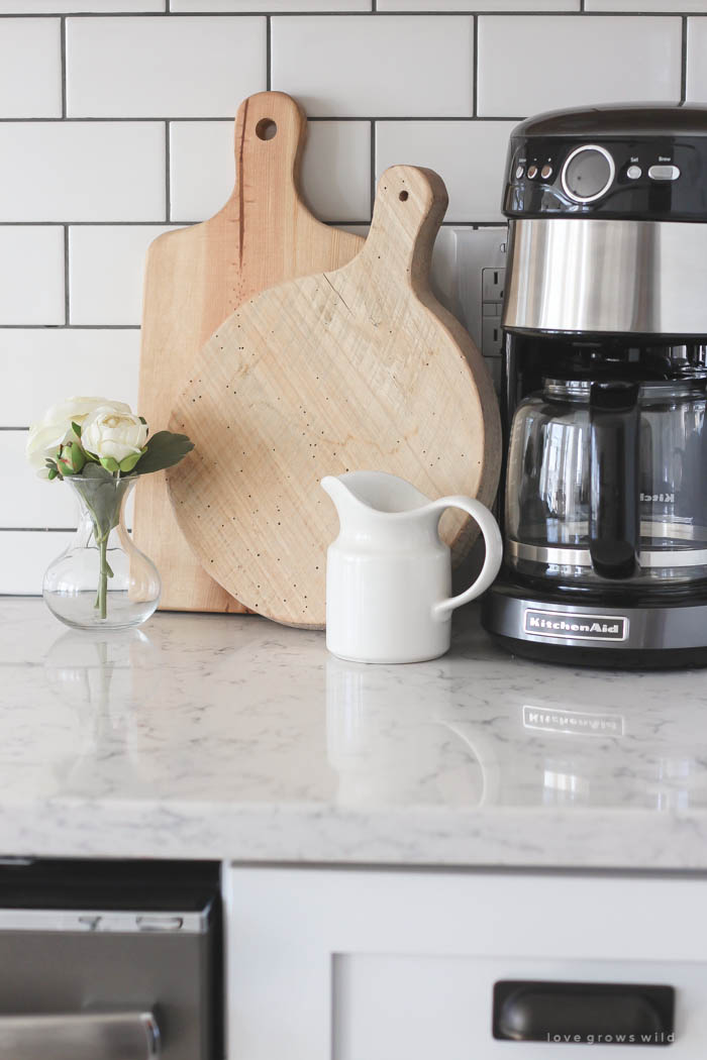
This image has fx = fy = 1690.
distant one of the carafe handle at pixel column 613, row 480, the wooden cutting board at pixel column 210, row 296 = The wooden cutting board.
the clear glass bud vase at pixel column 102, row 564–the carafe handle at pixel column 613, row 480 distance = 14.1 inches.
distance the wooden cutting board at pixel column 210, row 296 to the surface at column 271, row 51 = 7.3 inches.
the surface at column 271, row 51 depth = 48.9 inches.
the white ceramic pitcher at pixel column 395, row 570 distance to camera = 42.6 inches.
